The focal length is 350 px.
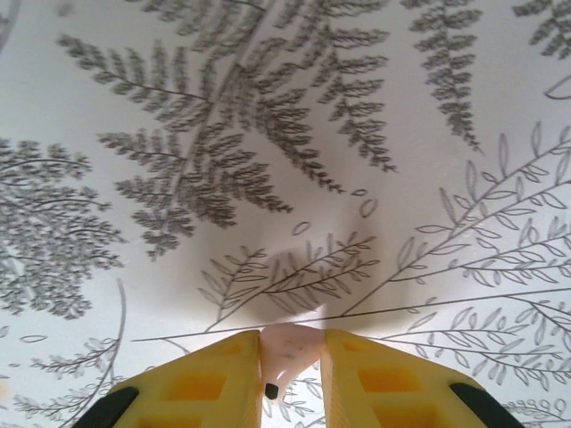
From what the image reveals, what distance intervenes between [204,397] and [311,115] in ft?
0.21

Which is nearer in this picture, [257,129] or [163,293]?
[257,129]

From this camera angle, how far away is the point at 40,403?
12.3cm

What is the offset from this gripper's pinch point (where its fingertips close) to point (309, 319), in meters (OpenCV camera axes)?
(0.005, -0.006, 0.004)

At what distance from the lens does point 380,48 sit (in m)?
0.07

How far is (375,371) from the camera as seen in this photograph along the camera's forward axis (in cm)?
7.1

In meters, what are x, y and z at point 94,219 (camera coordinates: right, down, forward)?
(-0.051, 0.002, 0.091)

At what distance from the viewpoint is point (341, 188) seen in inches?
3.20

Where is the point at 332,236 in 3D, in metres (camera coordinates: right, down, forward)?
(0.011, 0.006, 0.087)

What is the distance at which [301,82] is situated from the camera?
0.240 ft

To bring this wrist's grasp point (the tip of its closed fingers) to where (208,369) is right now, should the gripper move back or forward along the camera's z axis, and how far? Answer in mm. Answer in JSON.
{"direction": "back", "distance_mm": 22}

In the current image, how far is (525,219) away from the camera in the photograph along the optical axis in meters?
0.08

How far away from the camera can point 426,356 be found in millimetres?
99

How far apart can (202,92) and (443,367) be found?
76 mm

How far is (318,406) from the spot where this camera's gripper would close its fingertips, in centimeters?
3.3

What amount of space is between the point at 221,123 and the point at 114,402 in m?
0.06

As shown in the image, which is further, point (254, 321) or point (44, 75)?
point (254, 321)

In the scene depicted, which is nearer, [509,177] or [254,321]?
[509,177]

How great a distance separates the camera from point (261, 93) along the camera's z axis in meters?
0.07

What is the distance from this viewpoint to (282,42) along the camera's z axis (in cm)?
7.0

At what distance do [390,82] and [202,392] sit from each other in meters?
0.07

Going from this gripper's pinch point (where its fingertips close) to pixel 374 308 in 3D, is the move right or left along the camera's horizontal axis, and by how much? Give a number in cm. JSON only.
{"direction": "right", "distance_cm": 2.2}

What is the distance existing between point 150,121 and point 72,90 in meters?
0.02

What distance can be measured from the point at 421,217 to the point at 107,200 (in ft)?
0.26

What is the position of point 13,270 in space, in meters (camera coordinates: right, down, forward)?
(-0.080, 0.017, 0.100)
